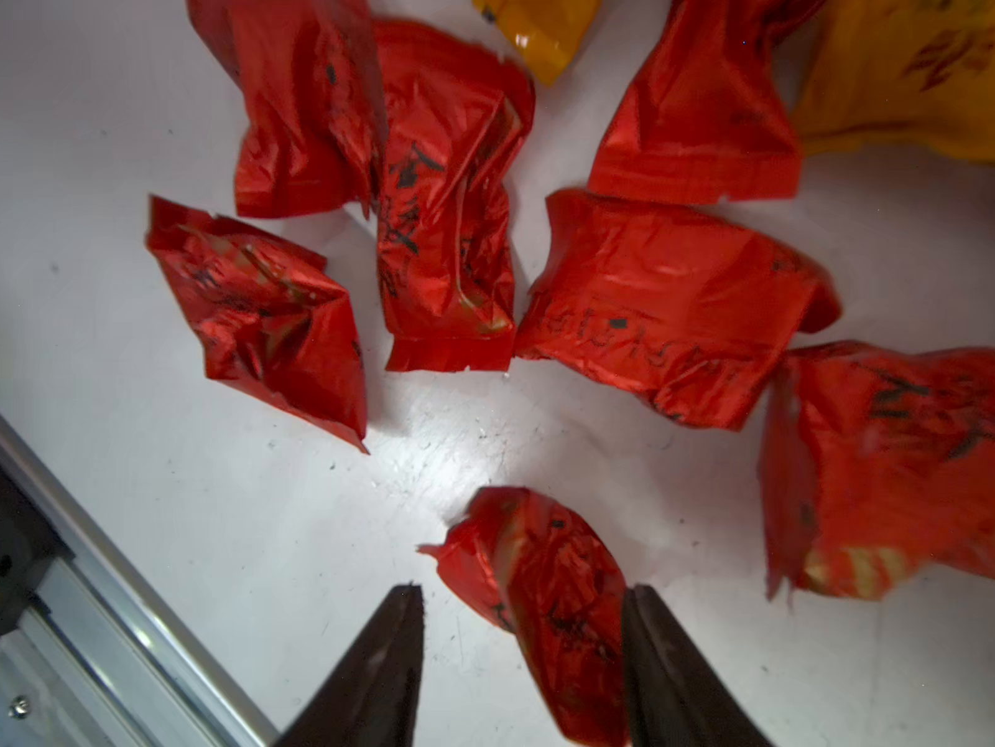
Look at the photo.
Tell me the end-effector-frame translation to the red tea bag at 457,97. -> left: 2.4 cm / up: 10.1 cm / forward: 8.1 cm
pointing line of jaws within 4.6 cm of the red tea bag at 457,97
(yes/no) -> no
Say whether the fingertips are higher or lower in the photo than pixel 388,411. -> lower
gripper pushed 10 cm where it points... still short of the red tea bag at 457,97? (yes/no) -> no
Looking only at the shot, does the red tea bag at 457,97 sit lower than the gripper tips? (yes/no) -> no
